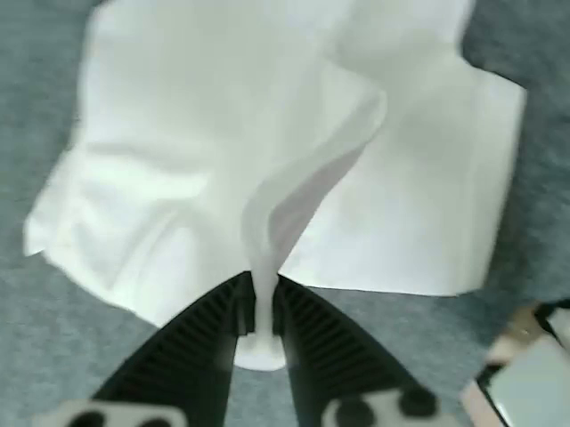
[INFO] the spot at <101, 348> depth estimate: 11 inches
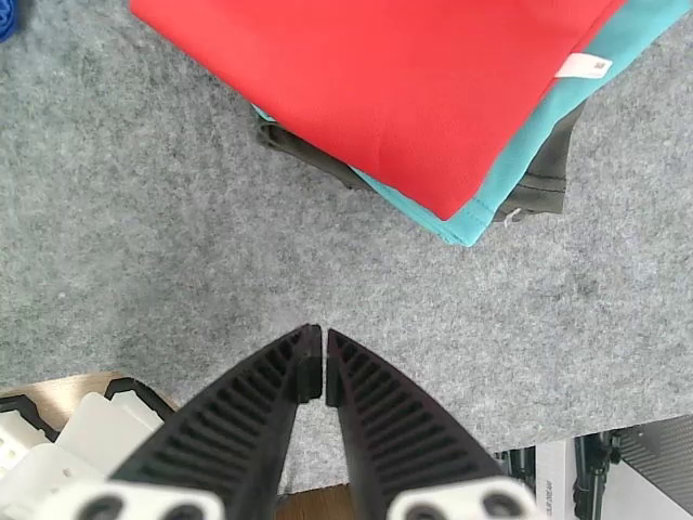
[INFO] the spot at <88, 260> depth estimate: 9 inches
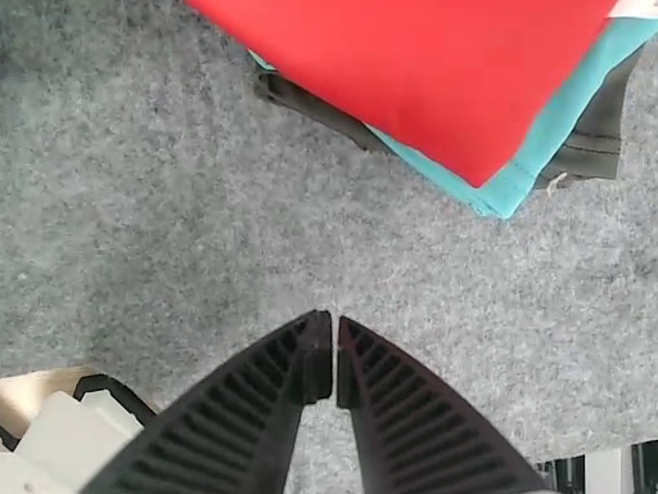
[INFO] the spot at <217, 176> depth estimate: 10 inches
